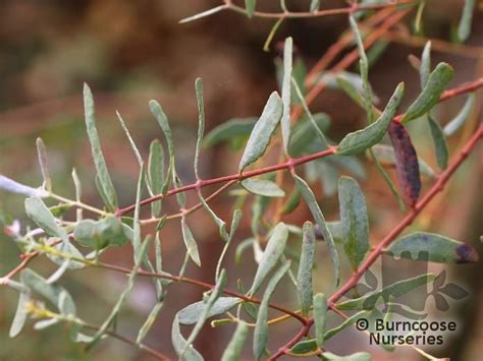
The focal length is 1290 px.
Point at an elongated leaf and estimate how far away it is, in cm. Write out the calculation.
Position in the image: (98, 152)
Opposite edges: (84, 84), (112, 211)
Apparent size = sqrt((112 - 84)^2 + (211 - 84)^2) = 130 px
Actual size: about 2.6 cm
Depth = focal length * actual size / apparent size = 1290 * 2.6 / 130 = 25.8 cm
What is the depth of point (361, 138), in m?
0.267
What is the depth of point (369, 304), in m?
0.261
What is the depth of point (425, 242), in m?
0.291
